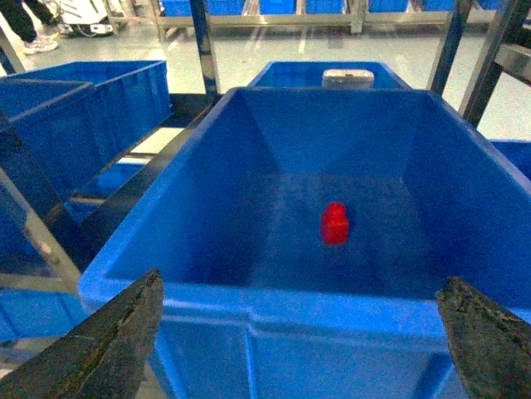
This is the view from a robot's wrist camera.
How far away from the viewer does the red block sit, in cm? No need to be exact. 47 cm
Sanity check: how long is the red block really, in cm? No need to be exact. 6 cm
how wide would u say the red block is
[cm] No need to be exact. 4 cm
